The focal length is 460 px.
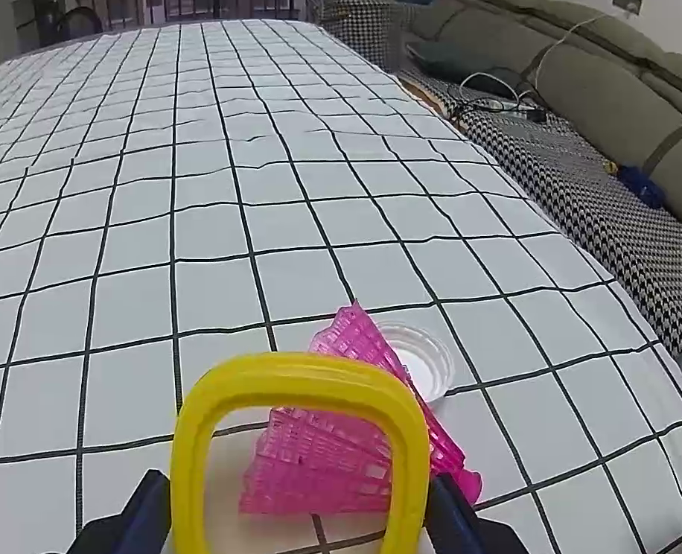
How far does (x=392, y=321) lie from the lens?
19.2 centimetres

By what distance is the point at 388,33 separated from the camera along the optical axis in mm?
1349

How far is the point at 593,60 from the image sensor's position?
4.713 feet

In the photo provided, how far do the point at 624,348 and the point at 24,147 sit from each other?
45.6cm

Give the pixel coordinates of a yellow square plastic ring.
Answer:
[298, 485]

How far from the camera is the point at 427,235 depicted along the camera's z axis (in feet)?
0.81

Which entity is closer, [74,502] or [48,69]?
[74,502]

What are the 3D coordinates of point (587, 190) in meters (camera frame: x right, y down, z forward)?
(0.619, -0.241, 1.021)

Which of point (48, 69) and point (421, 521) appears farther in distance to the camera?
point (48, 69)

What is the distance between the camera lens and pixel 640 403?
0.570 ft

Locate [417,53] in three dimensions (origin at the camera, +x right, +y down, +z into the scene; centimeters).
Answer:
(31.8, -91.1, 167.7)

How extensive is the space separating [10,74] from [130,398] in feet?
2.44

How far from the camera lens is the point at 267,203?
255mm

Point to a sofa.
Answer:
(671,108)

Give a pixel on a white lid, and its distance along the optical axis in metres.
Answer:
(423,363), 0.177 metres

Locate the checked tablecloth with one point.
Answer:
[74, 252]

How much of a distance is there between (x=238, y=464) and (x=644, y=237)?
108.8 cm

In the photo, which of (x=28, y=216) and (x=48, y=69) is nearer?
(x=28, y=216)

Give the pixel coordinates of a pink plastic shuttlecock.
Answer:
[336,453]

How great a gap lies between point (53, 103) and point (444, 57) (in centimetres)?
150.9

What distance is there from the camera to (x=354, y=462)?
0.380 ft

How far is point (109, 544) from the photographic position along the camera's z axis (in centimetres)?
7.0
